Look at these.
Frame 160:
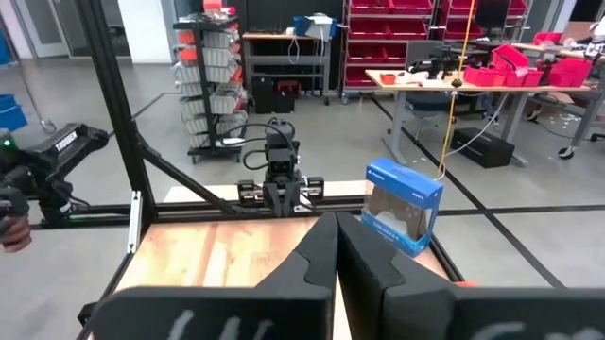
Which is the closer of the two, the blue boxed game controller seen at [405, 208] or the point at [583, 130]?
blue boxed game controller seen at [405, 208]

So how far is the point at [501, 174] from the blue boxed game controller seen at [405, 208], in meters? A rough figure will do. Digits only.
2.6

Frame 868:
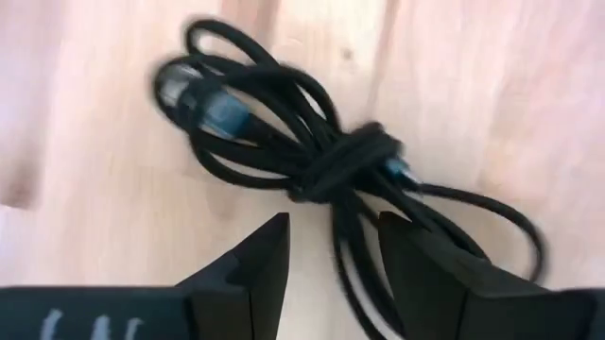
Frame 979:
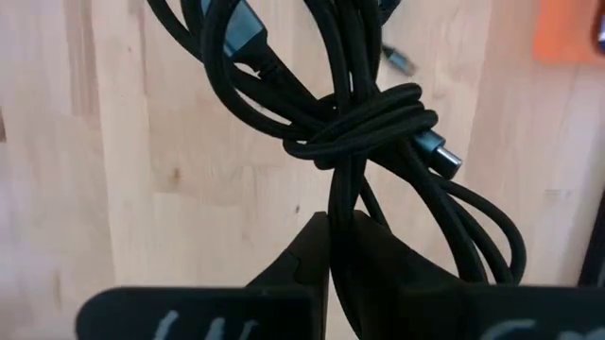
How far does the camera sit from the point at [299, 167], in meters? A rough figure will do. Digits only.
0.3

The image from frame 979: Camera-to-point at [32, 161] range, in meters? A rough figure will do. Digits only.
0.3

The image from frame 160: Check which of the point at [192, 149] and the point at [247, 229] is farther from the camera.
point at [192, 149]

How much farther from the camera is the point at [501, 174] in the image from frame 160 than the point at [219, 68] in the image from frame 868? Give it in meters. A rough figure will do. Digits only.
2.6

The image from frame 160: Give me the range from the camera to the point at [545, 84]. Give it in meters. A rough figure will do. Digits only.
2.6

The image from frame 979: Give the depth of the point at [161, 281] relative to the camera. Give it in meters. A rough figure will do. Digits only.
0.3

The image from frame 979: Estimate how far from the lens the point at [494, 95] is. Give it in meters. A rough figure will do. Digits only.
0.3

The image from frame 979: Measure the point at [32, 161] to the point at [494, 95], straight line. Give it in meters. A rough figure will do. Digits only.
0.5

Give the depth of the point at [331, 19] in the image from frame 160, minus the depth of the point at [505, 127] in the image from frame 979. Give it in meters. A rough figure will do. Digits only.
3.6

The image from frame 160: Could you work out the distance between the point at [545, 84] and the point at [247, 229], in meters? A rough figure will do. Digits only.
2.9

